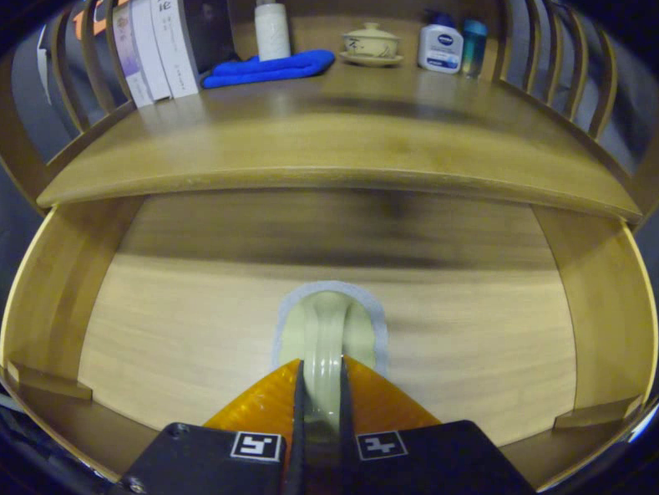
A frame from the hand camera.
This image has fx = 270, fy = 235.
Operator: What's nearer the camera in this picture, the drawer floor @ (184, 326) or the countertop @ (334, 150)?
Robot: The countertop
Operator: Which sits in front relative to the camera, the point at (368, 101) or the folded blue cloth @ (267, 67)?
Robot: The point at (368, 101)
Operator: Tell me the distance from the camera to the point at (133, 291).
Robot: About 0.206 m
